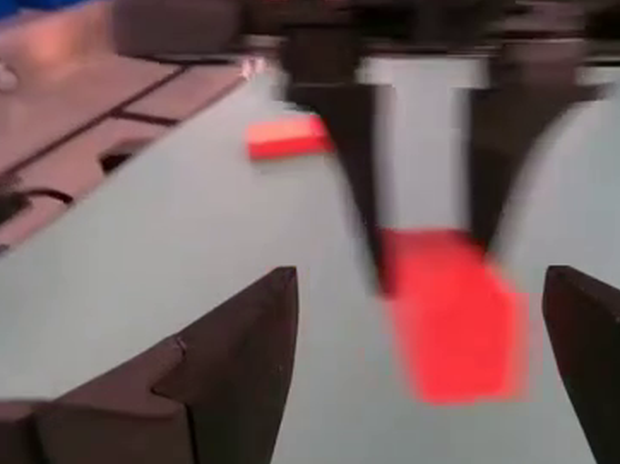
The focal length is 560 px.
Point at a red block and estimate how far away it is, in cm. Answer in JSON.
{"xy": [454, 303], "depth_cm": 14.9}
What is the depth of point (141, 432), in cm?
4.8
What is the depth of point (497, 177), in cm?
17.2
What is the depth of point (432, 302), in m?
0.15
